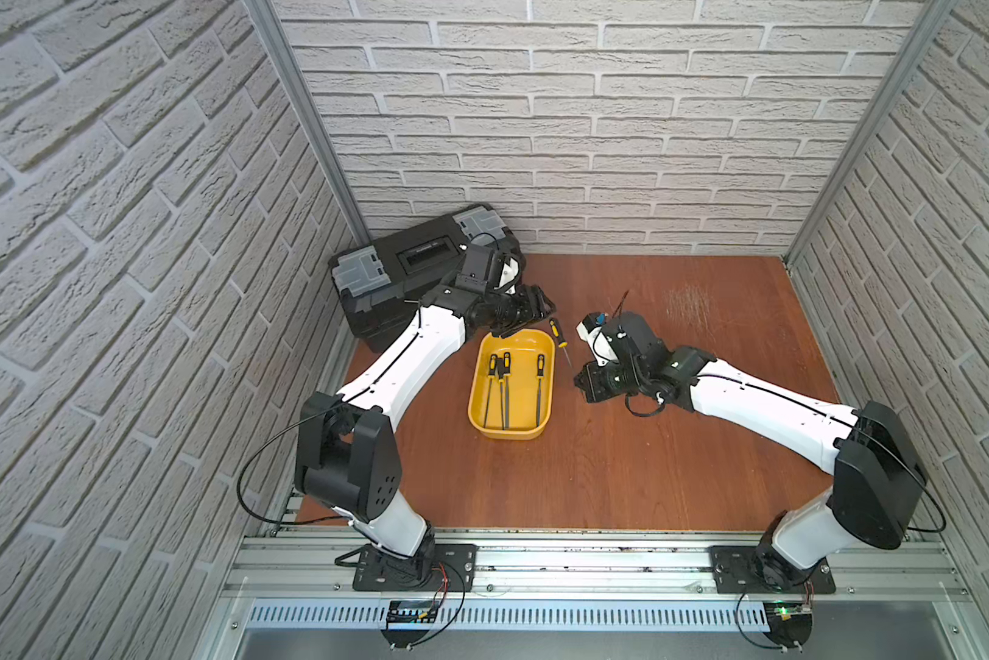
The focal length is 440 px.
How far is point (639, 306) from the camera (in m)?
1.137
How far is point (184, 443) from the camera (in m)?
0.649
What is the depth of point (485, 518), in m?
0.812
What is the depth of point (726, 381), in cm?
55.8
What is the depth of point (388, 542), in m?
0.576
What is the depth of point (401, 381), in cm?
49.8
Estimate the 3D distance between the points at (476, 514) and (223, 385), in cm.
48.1
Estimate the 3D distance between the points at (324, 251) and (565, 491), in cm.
75.9
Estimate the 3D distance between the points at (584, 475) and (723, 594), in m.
0.297
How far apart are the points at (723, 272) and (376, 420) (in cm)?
100.3
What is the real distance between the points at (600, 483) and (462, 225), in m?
0.647
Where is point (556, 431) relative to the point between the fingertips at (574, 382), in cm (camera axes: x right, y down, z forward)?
-3.4, 11.8, 8.4
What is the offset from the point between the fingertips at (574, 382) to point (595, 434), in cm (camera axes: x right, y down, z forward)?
4.6, 12.3, 8.5
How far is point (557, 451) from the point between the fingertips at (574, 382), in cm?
16.5
